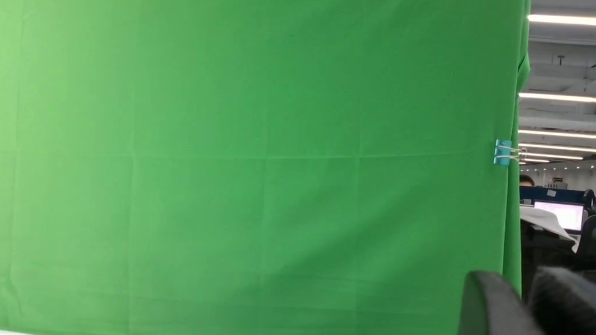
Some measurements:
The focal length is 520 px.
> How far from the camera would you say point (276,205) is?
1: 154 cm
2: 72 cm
2
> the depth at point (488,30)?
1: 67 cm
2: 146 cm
1
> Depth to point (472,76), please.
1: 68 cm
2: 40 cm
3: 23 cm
1
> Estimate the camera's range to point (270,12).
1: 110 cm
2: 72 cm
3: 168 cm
2
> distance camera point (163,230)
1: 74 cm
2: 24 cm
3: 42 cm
1
